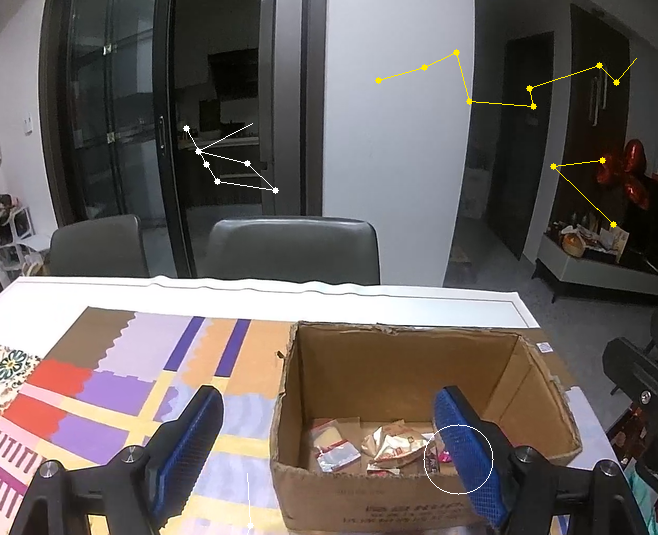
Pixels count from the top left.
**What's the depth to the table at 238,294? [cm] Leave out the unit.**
61.0

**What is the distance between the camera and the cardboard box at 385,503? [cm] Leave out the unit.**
17.8

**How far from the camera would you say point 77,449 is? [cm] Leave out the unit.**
27.0

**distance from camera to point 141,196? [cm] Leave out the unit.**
146.9

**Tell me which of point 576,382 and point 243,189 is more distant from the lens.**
point 243,189

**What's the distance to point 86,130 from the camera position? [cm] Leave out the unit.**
126.8

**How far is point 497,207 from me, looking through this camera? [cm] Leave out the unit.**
301.6

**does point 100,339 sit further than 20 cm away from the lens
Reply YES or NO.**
YES

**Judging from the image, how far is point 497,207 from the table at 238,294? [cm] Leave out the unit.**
316.5

